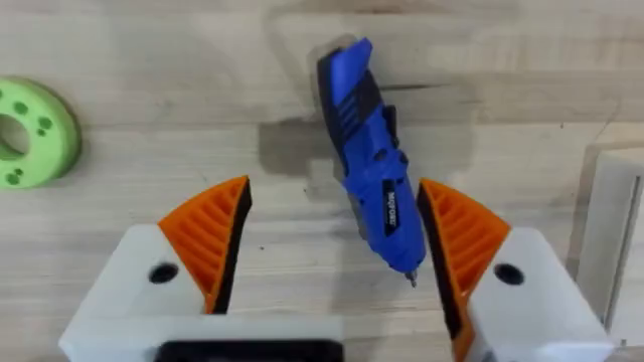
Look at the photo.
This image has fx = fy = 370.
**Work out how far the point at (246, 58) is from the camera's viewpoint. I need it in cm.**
Its depth is about 29.7 centimeters.

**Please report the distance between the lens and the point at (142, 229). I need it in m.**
The depth is 0.134 meters.

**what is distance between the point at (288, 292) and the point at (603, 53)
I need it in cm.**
I'd say 35.8 centimeters.

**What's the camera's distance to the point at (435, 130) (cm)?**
Roughly 32.3 centimeters.

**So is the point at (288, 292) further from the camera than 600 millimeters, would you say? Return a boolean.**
False

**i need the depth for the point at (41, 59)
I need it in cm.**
About 29.4 centimeters.

